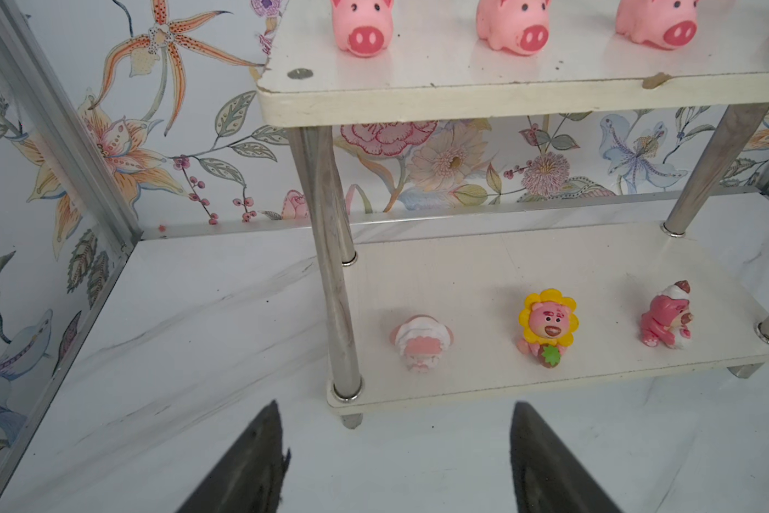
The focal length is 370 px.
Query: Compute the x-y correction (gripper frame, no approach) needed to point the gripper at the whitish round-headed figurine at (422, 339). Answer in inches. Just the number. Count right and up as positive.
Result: [0.9, -6.2]
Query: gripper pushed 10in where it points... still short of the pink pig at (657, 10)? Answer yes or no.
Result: no
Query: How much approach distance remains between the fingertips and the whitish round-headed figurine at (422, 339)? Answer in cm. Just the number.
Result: 18.9
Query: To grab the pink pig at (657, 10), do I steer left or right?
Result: right
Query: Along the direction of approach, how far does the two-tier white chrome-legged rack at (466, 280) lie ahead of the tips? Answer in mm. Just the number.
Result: 307
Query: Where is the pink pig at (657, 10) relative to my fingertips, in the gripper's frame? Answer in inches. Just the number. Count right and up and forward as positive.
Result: [5.4, 3.6, 6.2]
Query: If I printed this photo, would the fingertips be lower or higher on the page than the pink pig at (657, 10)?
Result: lower
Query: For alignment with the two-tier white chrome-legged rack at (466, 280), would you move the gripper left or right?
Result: right
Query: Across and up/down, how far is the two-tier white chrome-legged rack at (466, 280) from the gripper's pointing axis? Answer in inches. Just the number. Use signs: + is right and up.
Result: [3.3, -7.2]
